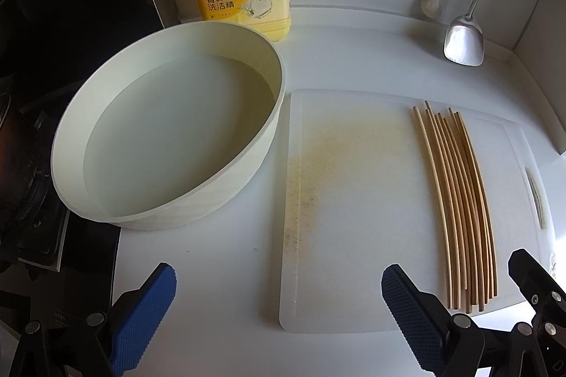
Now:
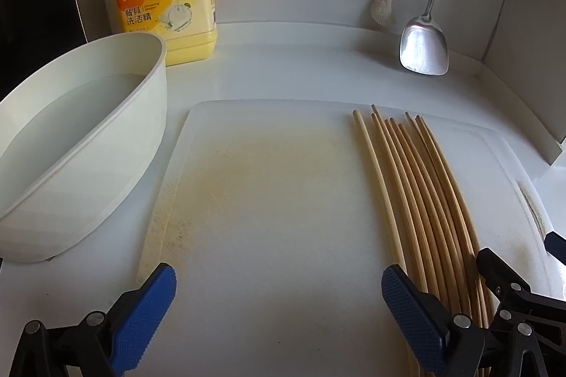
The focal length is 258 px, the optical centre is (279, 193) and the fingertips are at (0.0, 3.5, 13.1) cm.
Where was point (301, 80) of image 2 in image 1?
[368, 69]
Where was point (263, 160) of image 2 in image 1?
[356, 143]
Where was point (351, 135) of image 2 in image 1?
[412, 125]
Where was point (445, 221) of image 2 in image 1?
[473, 211]
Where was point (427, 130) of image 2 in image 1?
[463, 127]
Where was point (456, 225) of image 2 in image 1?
[480, 214]
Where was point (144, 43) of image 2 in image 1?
[244, 37]
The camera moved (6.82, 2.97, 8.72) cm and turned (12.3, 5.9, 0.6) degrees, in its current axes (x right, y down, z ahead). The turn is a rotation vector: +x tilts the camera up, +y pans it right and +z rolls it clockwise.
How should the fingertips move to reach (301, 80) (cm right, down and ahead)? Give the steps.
Match in image 1: (368, 69)
Lens distortion: too large to triangulate
Depth ≈ 29.1 cm
Right of the camera ≈ 2.7 cm
Down from the camera ≈ -13.8 cm
From the fingertips = (right, down, depth) − fingertips = (2.7, -13.8, 29.1) − (0.0, 3.5, 13.1) = (2.7, -17.3, 16.0) cm
Between the fingers? no
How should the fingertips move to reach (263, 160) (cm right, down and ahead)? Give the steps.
Match in image 1: (356, 143)
Lens distortion: too large to triangulate
Depth ≈ 19.3 cm
Right of the camera = (x − centre x) × depth / focal length = (263 − 279) × 19.3 / 258 = -1.2 cm
Down from the camera = (y − centre y) × depth / focal length = (160 − 193) × 19.3 / 258 = -2.5 cm
From the fingertips = (right, down, depth) − fingertips = (-1.2, -2.5, 19.3) − (0.0, 3.5, 13.1) = (-1.2, -6.0, 6.2) cm
Between the fingers? no
